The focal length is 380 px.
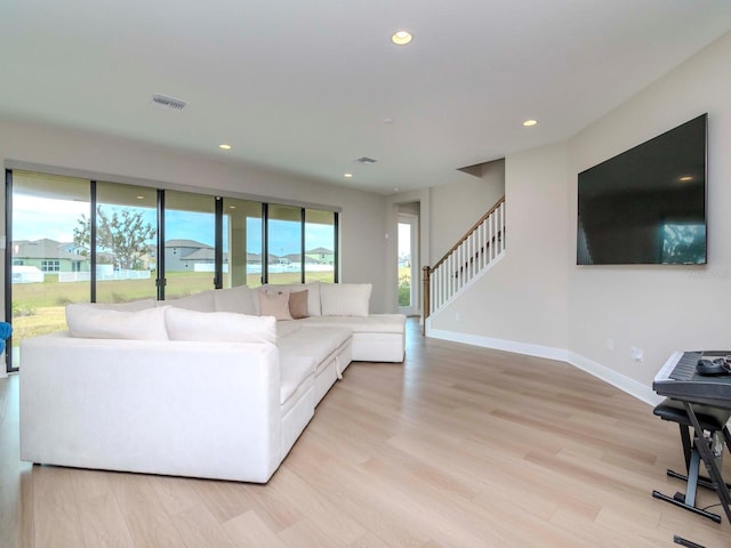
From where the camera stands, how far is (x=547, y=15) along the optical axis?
2.23 m

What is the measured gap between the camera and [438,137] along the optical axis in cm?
439

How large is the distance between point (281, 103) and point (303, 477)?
3.05 meters

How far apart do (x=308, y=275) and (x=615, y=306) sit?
4.78 meters

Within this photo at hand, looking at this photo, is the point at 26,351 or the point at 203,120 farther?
the point at 203,120

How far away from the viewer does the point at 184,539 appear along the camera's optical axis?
165 cm

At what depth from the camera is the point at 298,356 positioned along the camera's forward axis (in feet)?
9.89

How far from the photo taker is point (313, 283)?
5555 mm

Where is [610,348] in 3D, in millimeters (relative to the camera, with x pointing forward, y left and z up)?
(3824, -2482, -758)

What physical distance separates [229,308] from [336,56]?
285 centimetres

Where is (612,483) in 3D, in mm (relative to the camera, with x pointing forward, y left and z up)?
(2064, -1353, -1146)

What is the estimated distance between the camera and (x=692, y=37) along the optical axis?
250 cm

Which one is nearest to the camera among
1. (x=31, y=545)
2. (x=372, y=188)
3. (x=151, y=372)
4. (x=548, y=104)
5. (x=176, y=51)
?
(x=31, y=545)

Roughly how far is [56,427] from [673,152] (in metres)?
4.58

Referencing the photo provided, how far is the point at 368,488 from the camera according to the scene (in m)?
2.03

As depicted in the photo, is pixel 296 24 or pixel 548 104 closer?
pixel 296 24

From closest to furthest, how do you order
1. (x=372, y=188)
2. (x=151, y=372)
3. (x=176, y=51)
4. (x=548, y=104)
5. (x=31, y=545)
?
(x=31, y=545) < (x=151, y=372) < (x=176, y=51) < (x=548, y=104) < (x=372, y=188)

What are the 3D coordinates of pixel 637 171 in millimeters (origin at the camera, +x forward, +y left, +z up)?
(3279, -2367, 888)

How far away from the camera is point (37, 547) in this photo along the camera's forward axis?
5.22ft

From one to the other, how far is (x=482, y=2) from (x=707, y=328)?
8.72ft

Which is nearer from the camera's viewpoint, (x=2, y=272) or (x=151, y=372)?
(x=151, y=372)

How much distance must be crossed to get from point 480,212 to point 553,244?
2062 mm

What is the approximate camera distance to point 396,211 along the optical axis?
809 centimetres
